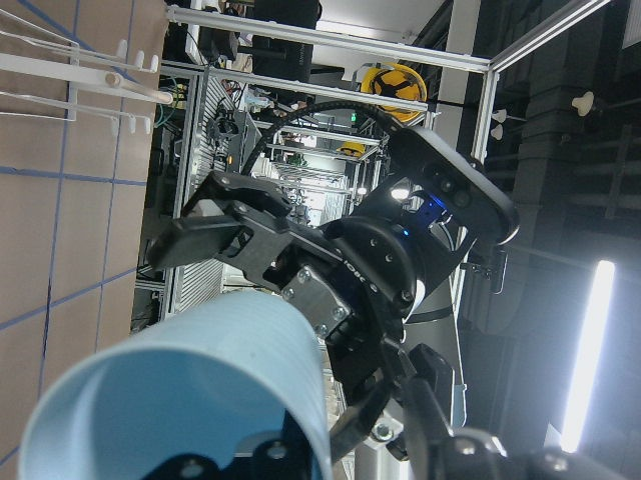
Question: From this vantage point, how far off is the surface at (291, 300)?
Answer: 219 mm

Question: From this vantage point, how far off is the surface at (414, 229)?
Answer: 286 mm

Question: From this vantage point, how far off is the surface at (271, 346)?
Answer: 126 mm

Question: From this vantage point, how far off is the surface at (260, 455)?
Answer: 111 mm

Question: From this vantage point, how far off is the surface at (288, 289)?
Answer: 218 mm

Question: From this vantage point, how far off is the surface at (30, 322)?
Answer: 801 mm

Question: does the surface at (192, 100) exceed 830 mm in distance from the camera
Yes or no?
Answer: yes

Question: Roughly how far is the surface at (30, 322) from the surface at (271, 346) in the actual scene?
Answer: 843 mm

